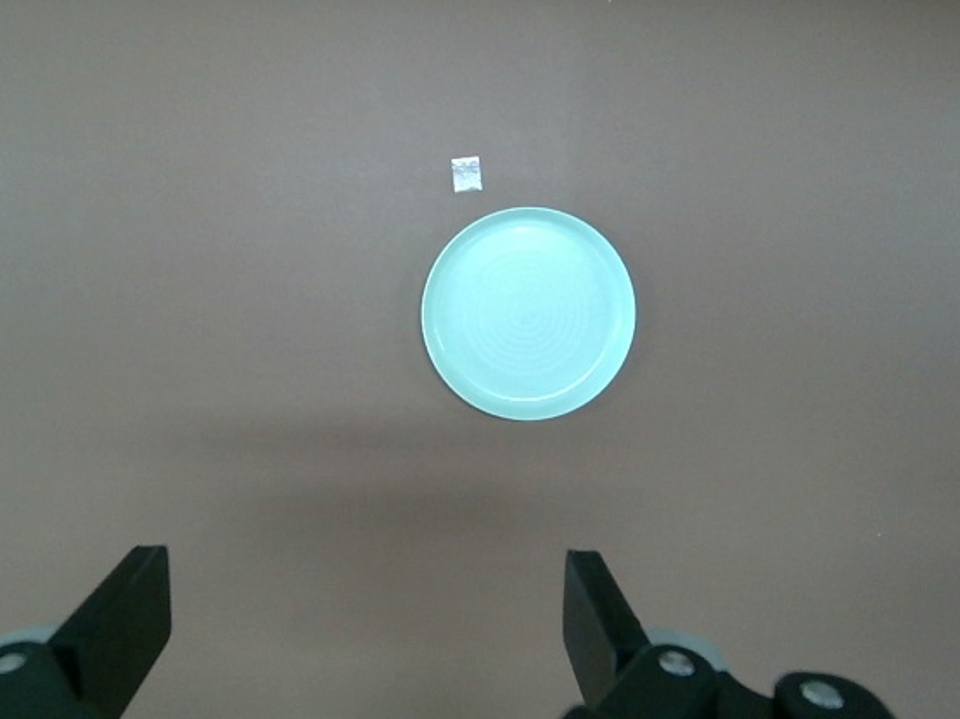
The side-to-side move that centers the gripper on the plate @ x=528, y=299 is 11.2 cm right.
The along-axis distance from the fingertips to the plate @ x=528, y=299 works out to 42.9 cm.
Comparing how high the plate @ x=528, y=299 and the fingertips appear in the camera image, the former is higher.
